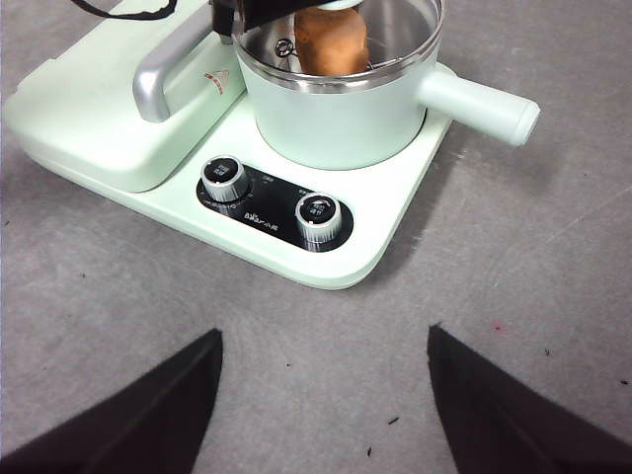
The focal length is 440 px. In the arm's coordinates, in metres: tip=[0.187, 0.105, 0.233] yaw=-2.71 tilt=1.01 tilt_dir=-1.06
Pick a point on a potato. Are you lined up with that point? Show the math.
Potato: pixel (332, 39)
Where the gripper would land if lowered straight down: below the picture
Gap right in the picture ≈ -0.004 m
Gap up in the picture ≈ 0.257 m
Picture right, in the arm's axes = (cos(yaw), sin(yaw)) = (cos(-2.71), sin(-2.71)) = (-0.908, -0.418)
Picture up, in the arm's axes = (-sin(yaw), cos(yaw)) = (0.418, -0.908)
Move = gap right × picture right + gap up × picture up = -0.004 × (-0.908, -0.418) + 0.257 × (0.418, -0.908) = (0.111, -0.232) m
Target = tip + move = (0.187, 0.105) + (0.111, -0.232) = (0.298, -0.127) m
Length of the move = √(0.111² + (-0.232)²) = 0.257 m
Lined up (within 0.02 m)? 0.257 ≥ 0.02, so no
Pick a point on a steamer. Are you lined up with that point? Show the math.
Steamer: pixel (340, 119)
Where the gripper would land if lowered straight down: below the picture
Gap right in the picture ≈ -0.001 m
Gap up in the picture ≈ 0.208 m
Picture right, in the arm's axes = (cos(yaw), sin(yaw)) = (cos(-2.71), sin(-2.71)) = (-0.908, -0.418)
Picture up, in the arm's axes = (-sin(yaw), cos(yaw)) = (0.418, -0.908)
Move = gap right × picture right + gap up × picture up = -0.001 × (-0.908, -0.418) + 0.208 × (0.418, -0.908) = (0.088, -0.188) m
Target = tip + move = (0.187, 0.105) + (0.088, -0.188) = (0.275, -0.083) m
Length of the move = √(0.088² + (-0.188)²) = 0.208 m
Lined up (within 0.02 m)? 0.208 ≥ 0.02, so no
